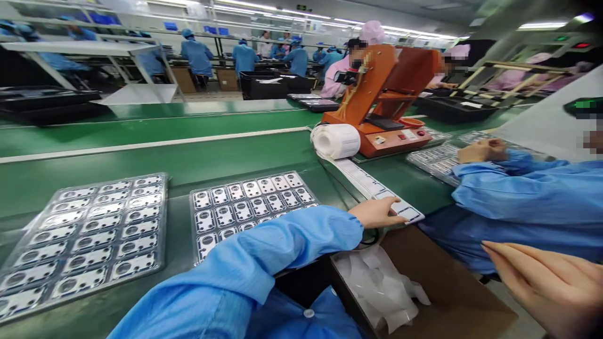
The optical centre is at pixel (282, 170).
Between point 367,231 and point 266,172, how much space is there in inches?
14.15

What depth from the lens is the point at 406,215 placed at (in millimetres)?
427

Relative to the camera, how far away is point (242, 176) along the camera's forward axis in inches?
18.79

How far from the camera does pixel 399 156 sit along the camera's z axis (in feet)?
2.06

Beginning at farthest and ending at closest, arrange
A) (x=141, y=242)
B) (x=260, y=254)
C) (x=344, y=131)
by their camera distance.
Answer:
1. (x=344, y=131)
2. (x=141, y=242)
3. (x=260, y=254)

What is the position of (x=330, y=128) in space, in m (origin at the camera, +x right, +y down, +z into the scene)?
(0.169, -0.196, 0.528)

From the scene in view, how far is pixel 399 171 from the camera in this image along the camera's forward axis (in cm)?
59.8

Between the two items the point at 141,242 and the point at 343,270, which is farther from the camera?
the point at 343,270

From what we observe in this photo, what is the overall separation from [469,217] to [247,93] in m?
2.44

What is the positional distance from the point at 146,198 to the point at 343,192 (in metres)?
0.56

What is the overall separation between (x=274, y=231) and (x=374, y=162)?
0.56m

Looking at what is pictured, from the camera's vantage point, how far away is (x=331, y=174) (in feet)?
1.74

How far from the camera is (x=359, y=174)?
52.4 cm

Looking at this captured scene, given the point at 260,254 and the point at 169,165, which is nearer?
the point at 260,254

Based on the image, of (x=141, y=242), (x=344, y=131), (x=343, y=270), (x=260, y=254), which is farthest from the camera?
(x=343, y=270)

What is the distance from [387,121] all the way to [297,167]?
0.48 m

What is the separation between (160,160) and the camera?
2.381ft

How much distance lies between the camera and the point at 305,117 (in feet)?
3.52

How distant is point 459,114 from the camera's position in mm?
1431

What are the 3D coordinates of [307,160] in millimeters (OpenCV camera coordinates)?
(99, -55, 600)

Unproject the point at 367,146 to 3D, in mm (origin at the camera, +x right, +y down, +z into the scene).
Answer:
(316, -121, 558)

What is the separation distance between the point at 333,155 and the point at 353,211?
304 millimetres

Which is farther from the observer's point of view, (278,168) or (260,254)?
(278,168)
